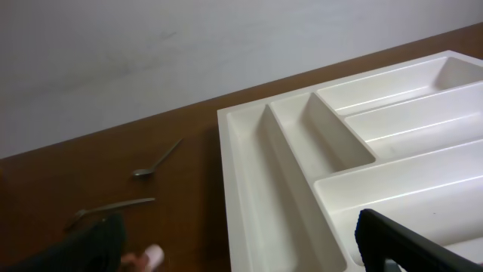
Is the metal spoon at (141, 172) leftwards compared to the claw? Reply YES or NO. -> YES
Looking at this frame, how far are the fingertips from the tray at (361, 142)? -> 0.24 metres
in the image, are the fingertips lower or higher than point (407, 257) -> higher
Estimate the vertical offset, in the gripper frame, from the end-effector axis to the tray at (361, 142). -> down by 0.06 metres
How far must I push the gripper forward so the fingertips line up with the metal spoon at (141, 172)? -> 0.28 metres
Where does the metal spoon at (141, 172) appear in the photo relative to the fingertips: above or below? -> above
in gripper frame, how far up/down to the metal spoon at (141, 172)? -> down by 0.17 metres
